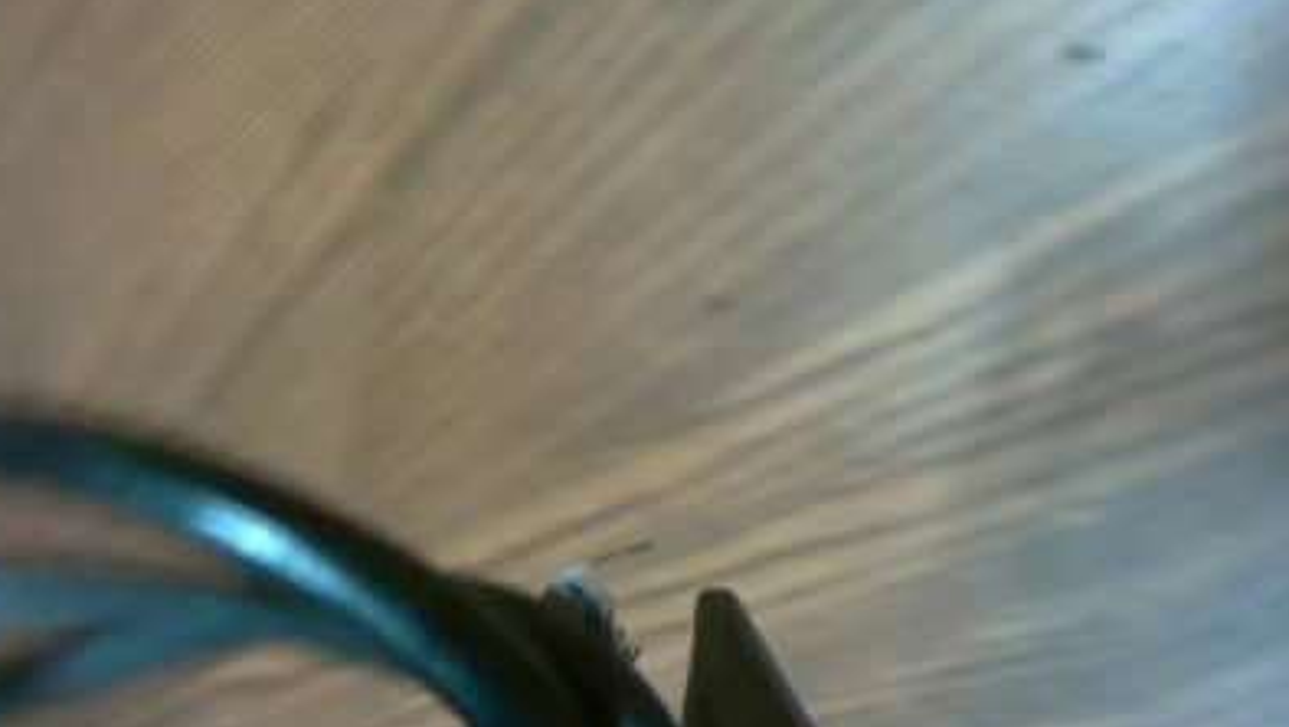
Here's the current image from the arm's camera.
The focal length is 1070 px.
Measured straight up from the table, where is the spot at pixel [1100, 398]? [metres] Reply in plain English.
Relative to the table, the height of the spot at pixel [1100, 398] is 0.00 m.
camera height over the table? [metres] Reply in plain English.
The lens's height over the table is 0.21 m.
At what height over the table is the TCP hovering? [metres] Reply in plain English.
The tool tip's height over the table is 0.13 m.
